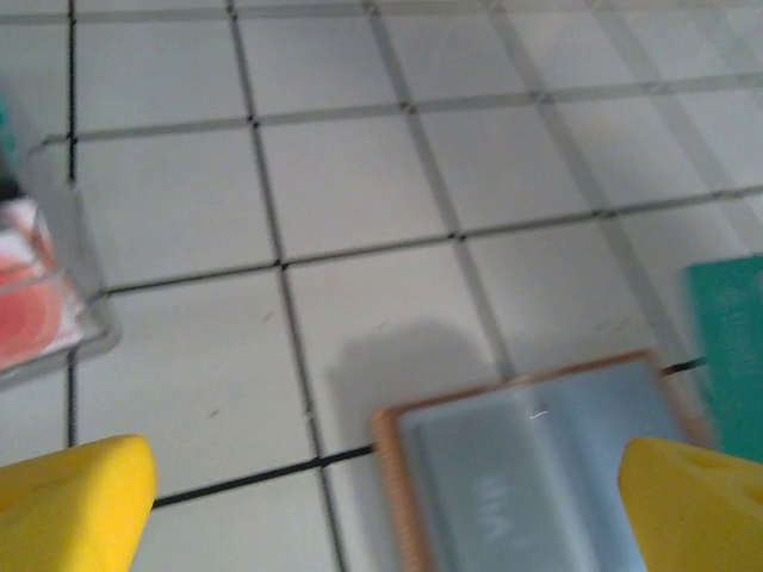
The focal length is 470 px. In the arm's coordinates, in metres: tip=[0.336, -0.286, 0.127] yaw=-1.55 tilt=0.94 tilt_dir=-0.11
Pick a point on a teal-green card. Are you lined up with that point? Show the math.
Teal-green card: pixel (727, 288)
Going straight down, the gripper lands at: (337, 494)
Offset right in the image ≈ 0.122 m
Offset up in the image ≈ 0.059 m
Image right, in the arm's axes = (cos(yaw), sin(yaw)) = (cos(-1.55), sin(-1.55)) = (0.021, -1.000)
Image up, in the arm's axes = (-sin(yaw), cos(yaw)) = (1.000, 0.021)
Move = offset right * image right + offset up * image up = 0.122 * (0.021, -1.000) + 0.059 * (1.000, 0.021) = (0.062, -0.121) m
Goal = tip + move = (0.336, -0.286) + (0.062, -0.121) = (0.398, -0.407) m
Distance to move = sqrt(0.062^2 + (-0.121)^2) = 0.136 m
Lined up (within 0.02 m)? 0.136 >= 0.02, so no
